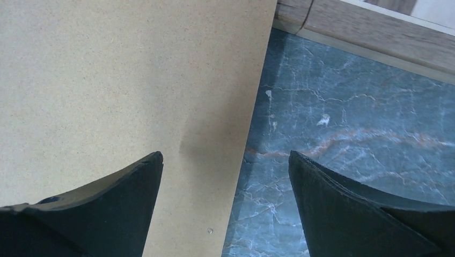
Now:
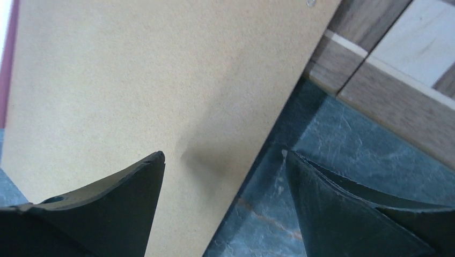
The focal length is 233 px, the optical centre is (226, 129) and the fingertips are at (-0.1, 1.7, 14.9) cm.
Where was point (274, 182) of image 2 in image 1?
[268, 120]
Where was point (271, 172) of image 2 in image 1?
[262, 113]
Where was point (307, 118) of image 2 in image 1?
[278, 57]
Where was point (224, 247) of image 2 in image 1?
[242, 196]
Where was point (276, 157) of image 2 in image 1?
[263, 98]
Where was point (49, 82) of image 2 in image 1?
out of view
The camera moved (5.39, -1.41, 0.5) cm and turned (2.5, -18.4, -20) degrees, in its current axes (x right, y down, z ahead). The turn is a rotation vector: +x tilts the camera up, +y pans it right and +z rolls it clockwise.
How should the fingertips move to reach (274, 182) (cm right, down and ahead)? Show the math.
Match in image 1: (268, 120)
Lens distortion: small
Without the rotation = (268, 120) rotated by (-2.5, 18.4, 20) degrees = (350, 160)
Disparity in x = 350 - 274 = 76 px
Pixels from centre = 350 - 226 = 124 px
Depth = (focal length × move right - pixels from centre × move ahead) / disparity = (233 × 5.39 - 124 × 0.5) / 76 = (1255.87 - 62) / 76 = 1193.87 / 76 = 15.7 cm
Right of the camera = (x - centre x) × depth / focal length = (274 - 226) × 15.7 / 233 = 3.2 cm
Down from the camera = (y - centre y) × depth / focal length = (182 - 129) × 15.7 / 233 = 3.6 cm
From the fingertips = (right, down, depth) - fingertips = (3.2, 3.6, 15.7) - (-0.1, 1.7, 14.9) = (3.3, 1.9, 0.8) cm
Is that point where the fingertips would close? no
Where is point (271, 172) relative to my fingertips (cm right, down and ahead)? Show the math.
Match in image 1: (262, 113)
Lens distortion: small
Without the rotation = (262, 113) rotated by (-2.5, 18.4, 20) degrees = (346, 151)
Disparity in x = 346 - 271 = 75 px
Pixels from centre = 346 - 226 = 120 px
Depth = (focal length × move right - pixels from centre × move ahead) / disparity = (233 × 5.39 - 120 × 0.5) / 75 = (1255.87 - 60) / 75 = 1195.87 / 75 = 15.9 cm
Right of the camera = (x - centre x) × depth / focal length = (271 - 226) × 15.9 / 233 = 3.1 cm
Down from the camera = (y - centre y) × depth / focal length = (172 - 129) × 15.9 / 233 = 2.9 cm
From the fingertips = (right, down, depth) - fingertips = (3.1, 2.9, 15.9) - (-0.1, 1.7, 14.9) = (3.2, 1.2, 1.0) cm
Is that point where the fingertips would close? maybe
